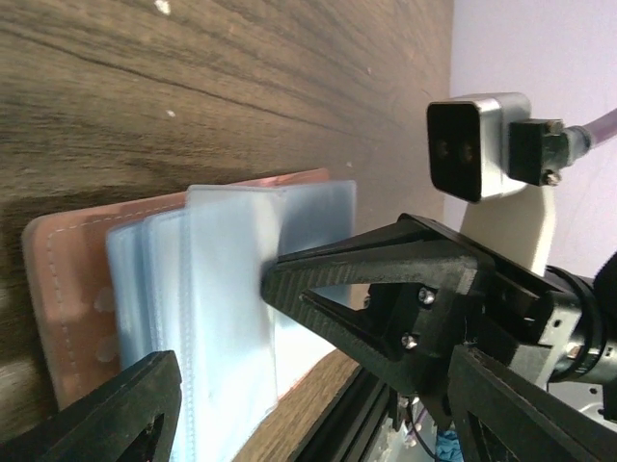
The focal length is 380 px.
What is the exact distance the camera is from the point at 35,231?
81 mm

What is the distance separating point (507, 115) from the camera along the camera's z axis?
0.466ft

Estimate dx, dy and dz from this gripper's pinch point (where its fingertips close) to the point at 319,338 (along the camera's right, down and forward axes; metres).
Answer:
(0.003, 0.018, 0.097)

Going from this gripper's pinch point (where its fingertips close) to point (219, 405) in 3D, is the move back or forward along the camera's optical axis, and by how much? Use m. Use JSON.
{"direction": "forward", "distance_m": 0.032}

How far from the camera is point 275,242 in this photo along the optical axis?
6.11 inches

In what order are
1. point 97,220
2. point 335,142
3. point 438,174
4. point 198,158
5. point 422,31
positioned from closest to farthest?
point 97,220 < point 198,158 < point 438,174 < point 335,142 < point 422,31

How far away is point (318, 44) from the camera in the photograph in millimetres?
199

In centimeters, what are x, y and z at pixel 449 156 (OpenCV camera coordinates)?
(6.0, -3.4, 16.6)

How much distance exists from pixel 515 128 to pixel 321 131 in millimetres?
101

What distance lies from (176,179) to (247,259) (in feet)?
0.12

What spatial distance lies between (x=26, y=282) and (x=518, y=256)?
16.8 centimetres

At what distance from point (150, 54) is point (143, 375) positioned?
8.6cm

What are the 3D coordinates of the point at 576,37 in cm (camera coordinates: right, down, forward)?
(42.5, -31.7, 60.0)

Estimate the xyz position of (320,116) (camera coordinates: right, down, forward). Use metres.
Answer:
(0.004, -0.065, 0.208)

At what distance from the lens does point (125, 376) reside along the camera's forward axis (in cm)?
7.5

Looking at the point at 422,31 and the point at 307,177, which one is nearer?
the point at 307,177

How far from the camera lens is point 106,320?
3.81 inches

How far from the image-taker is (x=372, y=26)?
0.27 metres

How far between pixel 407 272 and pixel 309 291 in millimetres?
40

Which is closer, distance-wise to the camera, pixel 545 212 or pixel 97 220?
pixel 97 220

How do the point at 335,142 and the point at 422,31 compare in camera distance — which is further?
the point at 422,31

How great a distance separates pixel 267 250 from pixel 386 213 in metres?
0.21

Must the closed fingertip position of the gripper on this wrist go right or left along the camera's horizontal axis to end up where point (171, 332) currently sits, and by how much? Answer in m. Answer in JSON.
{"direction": "left", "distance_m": 0.039}

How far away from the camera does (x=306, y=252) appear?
161 millimetres

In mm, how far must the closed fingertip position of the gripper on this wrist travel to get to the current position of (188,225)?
53

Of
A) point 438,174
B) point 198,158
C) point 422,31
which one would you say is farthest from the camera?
point 422,31

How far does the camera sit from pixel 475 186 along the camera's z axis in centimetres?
15.4
